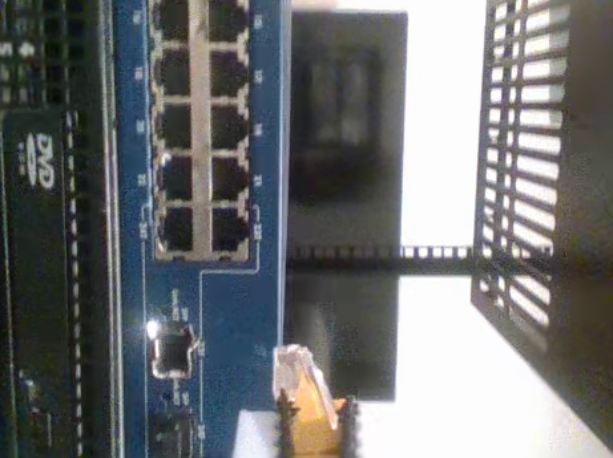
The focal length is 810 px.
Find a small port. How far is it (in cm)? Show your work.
Pixel: (230, 179)
Opposite edges: (230, 158), (230, 199)
Apparent span = 199 - 158 = 41 px
Actual span: about 1.1 cm
Depth = focal length * actual span / apparent span = 810 * 1.1 / 41 = 21.7 cm
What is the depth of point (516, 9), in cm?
54.3
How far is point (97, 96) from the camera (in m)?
0.205
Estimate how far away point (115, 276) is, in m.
0.218
